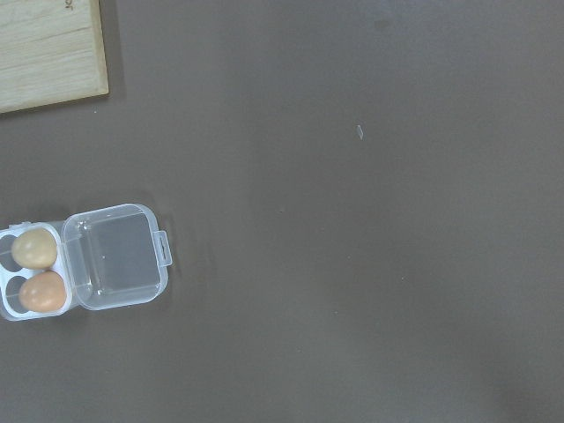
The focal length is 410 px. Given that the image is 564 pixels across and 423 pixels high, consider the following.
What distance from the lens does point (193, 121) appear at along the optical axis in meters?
0.410

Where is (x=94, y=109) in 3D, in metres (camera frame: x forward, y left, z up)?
(0.438, 0.202, 0.108)

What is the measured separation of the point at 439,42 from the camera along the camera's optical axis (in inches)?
13.61

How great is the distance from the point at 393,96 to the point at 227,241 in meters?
0.209

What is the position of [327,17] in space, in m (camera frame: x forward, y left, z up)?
(0.367, -0.040, 0.174)

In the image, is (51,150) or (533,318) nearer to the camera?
(533,318)

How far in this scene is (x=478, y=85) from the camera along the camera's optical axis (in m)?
0.341

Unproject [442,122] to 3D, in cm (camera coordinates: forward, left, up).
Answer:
(35.1, -13.8, 7.5)

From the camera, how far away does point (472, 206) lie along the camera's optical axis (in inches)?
13.80

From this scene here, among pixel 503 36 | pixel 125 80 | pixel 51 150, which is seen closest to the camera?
pixel 503 36

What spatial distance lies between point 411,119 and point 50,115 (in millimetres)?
384

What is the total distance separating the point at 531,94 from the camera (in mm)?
332

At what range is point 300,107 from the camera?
1.249 ft

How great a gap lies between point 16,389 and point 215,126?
1.365 feet

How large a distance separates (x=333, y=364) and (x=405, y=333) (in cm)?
7.6

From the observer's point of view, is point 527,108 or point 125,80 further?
point 125,80

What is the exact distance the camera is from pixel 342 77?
369 millimetres

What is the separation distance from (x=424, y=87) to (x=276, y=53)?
0.453ft

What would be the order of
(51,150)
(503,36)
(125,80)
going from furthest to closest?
1. (51,150)
2. (125,80)
3. (503,36)

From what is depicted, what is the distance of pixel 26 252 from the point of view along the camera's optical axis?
412 millimetres

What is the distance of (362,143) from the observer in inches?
14.54

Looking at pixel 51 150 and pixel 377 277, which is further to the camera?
pixel 51 150

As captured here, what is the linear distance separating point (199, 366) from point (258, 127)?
257mm
